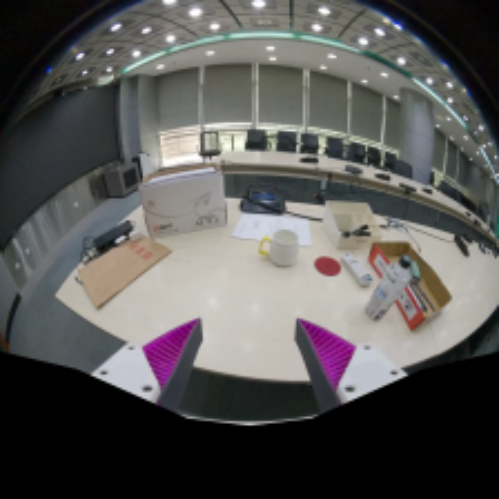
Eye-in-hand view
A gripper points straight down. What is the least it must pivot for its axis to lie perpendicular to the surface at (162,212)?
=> 89 deg
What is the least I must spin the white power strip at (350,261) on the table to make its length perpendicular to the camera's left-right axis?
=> 11 deg
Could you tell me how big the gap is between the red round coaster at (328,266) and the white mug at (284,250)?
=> 3 inches
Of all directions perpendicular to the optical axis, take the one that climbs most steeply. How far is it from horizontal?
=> 53 deg
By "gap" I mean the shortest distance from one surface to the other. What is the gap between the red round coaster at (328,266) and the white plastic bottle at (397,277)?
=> 6 inches
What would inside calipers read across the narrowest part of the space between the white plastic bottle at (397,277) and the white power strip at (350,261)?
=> 3 inches
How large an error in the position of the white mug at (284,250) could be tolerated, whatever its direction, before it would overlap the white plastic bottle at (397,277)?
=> 10 inches
